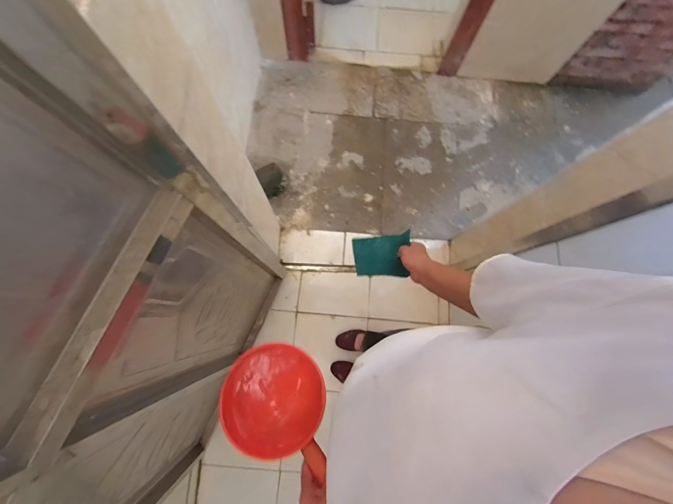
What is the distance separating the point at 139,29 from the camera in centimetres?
34.9

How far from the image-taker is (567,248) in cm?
66.3

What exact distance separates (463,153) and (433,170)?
17.9cm

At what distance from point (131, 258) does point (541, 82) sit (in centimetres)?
181.3

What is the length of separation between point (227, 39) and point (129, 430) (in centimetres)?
120.5

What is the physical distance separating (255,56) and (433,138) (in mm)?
896

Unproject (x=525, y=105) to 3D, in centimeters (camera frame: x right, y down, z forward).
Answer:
(91.0, -70.4, 145.1)

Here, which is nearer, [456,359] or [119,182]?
[456,359]

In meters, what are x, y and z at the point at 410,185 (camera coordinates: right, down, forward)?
(0.337, -0.304, 1.372)

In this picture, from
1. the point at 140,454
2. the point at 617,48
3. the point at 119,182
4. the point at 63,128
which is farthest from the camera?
the point at 617,48

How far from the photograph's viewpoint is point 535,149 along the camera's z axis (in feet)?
4.661

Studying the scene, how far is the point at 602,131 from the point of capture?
4.802 feet

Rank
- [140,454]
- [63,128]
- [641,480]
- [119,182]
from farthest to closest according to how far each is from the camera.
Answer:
1. [140,454]
2. [119,182]
3. [63,128]
4. [641,480]

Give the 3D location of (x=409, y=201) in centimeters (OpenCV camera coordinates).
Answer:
(32.8, -22.7, 135.3)

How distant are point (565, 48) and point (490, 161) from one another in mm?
514

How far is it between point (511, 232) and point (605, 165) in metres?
0.302

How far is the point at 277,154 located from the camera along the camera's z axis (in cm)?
138.5

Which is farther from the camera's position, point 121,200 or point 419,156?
point 419,156

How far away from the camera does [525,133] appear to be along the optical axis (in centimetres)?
143.5

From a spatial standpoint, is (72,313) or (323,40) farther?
(323,40)

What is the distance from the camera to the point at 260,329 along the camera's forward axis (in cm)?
115.2

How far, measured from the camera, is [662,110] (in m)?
0.496

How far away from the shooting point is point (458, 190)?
1379 millimetres
